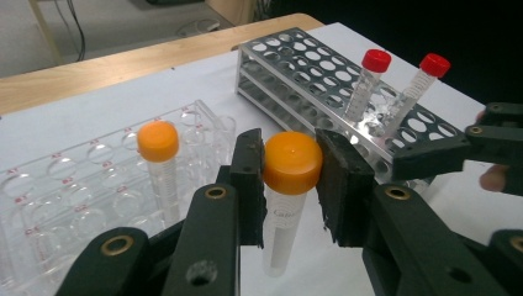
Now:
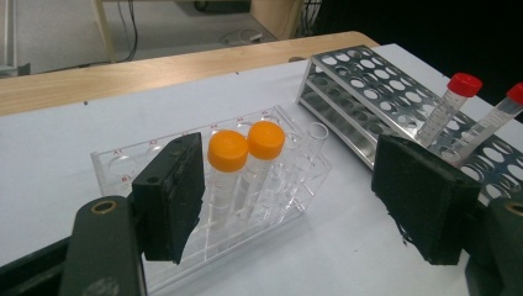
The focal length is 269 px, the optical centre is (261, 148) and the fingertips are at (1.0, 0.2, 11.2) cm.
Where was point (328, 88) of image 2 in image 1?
[264, 75]
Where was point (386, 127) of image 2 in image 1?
[318, 109]
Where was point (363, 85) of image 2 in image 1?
[293, 69]
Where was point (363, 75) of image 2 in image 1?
[293, 59]
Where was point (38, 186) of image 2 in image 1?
out of view
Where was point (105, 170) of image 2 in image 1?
out of view
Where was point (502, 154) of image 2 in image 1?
[425, 123]
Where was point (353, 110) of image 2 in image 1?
[289, 95]
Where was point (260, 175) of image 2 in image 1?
[165, 178]
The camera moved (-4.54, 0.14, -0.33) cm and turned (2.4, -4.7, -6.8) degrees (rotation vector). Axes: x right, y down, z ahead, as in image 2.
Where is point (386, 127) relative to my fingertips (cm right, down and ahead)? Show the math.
Same point in image 1: (318, 109)
Lens distortion: small
Corrected for the turn = (318, 109) rotated by (-2.4, 4.7, 6.8) degrees = (345, 128)
Shift in x = 345 - 386 = -41 px
Pixels from centre = 345 - 261 = 84 px
Depth = (focal length × move right - pixels from centre × move ahead) / shift = (269 × (-4.54) - 84 × (-0.33)) / (-41) = (-1221.26 - (-27.72)) / (-41) = -1193.54 / (-41) = 29.1 cm
Right of the camera = (x - centre x) × depth / focal length = (386 - 261) × 29.1 / 269 = 13.5 cm
Down from the camera = (y - centre y) × depth / focal length = (127 - 148) × 29.1 / 269 = -2.3 cm
Offset = (right, down, depth) - fingertips = (13.5, -2.3, 29.1) - (1.0, 0.2, 11.2) = (12.5, -2.5, 17.9) cm
Would the fingertips close on that exact spot? no
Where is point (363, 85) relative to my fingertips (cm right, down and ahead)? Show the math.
Same point in image 1: (293, 69)
Lens distortion: small
Corrected for the turn = (293, 69) rotated by (-2.4, 4.7, 6.8) degrees = (324, 86)
Shift in x = 324 - 363 = -39 px
Pixels from centre = 324 - 261 = 63 px
Depth = (focal length × move right - pixels from centre × move ahead) / shift = (269 × (-4.54) - 63 × (-0.33)) / (-39) = (-1221.26 - (-20.79)) / (-39) = -1200.47 / (-39) = 30.8 cm
Right of the camera = (x - centre x) × depth / focal length = (363 - 261) × 30.8 / 269 = 11.7 cm
Down from the camera = (y - centre y) × depth / focal length = (85 - 148) × 30.8 / 269 = -7.2 cm
Offset = (right, down, depth) - fingertips = (11.7, -7.2, 30.8) - (1.0, 0.2, 11.2) = (10.7, -7.4, 19.6) cm
Would the fingertips close on that exact spot? no
